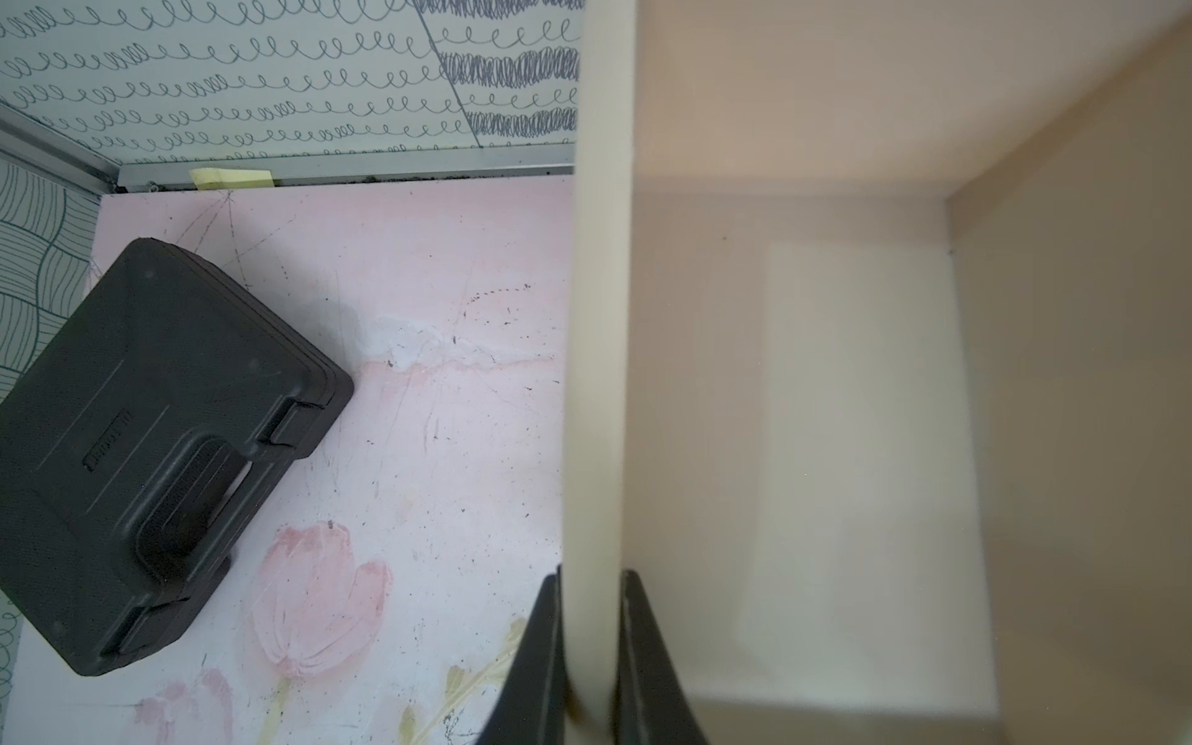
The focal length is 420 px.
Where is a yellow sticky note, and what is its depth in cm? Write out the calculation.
Pixel: (208, 177)
Edges: (192, 178), (272, 178)
Size in the image = 272 - 192 = 80 px
Physical size ≈ 7.5 cm
Depth = focal length * physical size / size in the image = 420 * 7.5 / 80 = 39.4 cm
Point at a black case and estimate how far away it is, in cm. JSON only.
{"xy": [176, 386], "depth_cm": 29.1}
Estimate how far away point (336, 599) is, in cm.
32.4
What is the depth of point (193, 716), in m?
0.318
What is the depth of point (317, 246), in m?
0.371
